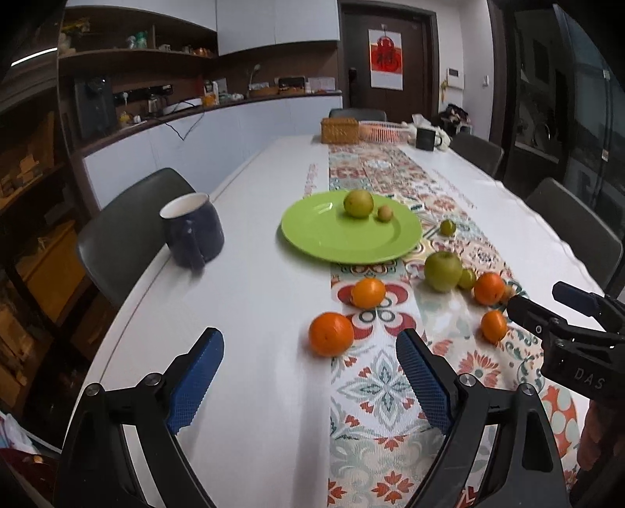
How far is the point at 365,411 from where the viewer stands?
0.17m

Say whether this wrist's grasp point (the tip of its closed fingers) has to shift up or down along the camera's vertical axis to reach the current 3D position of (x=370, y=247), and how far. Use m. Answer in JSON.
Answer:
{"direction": "up", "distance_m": 0.060}

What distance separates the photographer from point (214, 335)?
10.3cm

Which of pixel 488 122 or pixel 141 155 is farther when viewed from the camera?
pixel 488 122

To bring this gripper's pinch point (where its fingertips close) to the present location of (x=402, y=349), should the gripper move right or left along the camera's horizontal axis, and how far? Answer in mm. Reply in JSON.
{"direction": "right", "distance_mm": 45}

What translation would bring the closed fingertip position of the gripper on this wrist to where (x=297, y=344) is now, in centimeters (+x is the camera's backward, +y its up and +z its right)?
(-9.6, -4.2, -1.1)

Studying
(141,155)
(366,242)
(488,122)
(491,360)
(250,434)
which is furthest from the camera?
(488,122)

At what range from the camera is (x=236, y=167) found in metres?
1.74

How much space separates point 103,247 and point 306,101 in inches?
74.97

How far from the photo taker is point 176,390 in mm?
64

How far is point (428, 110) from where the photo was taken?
1.85 m

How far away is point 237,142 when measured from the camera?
1729 mm

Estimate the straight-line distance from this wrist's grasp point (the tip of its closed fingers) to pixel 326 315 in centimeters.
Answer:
7.9

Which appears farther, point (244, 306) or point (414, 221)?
point (414, 221)

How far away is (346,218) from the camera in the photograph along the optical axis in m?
0.40

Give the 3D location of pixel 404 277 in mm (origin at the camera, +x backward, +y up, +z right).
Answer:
(-288, -15, 119)

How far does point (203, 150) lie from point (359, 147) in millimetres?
976

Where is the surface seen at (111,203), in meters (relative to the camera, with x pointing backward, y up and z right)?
(-0.334, 0.119, -0.380)

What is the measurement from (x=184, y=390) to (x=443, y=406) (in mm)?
89

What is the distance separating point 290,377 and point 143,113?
1.74 metres

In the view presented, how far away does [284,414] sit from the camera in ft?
0.57

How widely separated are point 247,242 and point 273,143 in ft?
2.73

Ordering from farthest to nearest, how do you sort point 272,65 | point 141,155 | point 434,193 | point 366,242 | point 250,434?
point 272,65 > point 141,155 > point 434,193 > point 366,242 > point 250,434

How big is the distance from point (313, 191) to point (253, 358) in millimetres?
394

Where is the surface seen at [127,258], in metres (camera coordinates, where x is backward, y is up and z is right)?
(-0.335, 0.014, -0.322)

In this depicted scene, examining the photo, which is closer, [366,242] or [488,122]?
[366,242]

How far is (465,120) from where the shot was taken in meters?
1.56
